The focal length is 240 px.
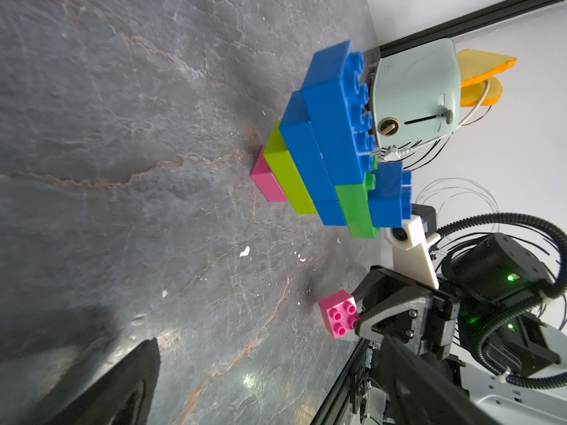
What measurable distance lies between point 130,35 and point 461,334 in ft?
1.370

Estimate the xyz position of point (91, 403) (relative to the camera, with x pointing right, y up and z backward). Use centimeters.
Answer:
(-5.1, -4.7, -5.9)

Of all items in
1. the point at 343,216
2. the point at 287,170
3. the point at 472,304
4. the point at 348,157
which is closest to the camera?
the point at 348,157

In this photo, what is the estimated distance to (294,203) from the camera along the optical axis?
0.186 m

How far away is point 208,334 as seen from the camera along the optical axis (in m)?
0.137

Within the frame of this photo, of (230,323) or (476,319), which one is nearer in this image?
(230,323)

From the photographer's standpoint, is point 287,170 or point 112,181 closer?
point 112,181

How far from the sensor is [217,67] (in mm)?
147

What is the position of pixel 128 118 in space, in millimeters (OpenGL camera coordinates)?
(-68, 38, -99)

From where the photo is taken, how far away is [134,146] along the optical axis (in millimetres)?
101

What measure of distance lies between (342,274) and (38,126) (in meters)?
0.368

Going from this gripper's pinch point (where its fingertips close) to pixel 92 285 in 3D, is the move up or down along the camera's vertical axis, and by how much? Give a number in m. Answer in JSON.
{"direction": "up", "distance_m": 0.025}

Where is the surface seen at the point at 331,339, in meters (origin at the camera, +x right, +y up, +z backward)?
(0.065, -0.163, -0.329)

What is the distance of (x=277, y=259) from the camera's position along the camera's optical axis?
20.7 centimetres

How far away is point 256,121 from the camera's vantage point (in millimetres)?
182

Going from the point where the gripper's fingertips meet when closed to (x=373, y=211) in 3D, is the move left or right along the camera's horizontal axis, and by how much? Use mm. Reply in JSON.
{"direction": "right", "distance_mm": 67}

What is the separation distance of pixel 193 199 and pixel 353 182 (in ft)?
0.314

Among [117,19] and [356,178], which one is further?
[356,178]

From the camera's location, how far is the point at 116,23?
96 mm

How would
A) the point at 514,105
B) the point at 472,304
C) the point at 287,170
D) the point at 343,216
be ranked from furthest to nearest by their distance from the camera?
the point at 514,105, the point at 472,304, the point at 343,216, the point at 287,170

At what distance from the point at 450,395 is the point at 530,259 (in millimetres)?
295

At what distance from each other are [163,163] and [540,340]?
0.431 meters

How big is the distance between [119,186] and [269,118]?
13.3 centimetres

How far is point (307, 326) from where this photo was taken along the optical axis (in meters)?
0.261

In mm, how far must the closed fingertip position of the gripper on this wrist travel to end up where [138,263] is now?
66

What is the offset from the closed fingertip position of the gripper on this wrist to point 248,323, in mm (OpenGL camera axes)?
(-20, -24, -76)

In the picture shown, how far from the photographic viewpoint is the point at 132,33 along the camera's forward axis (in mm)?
102
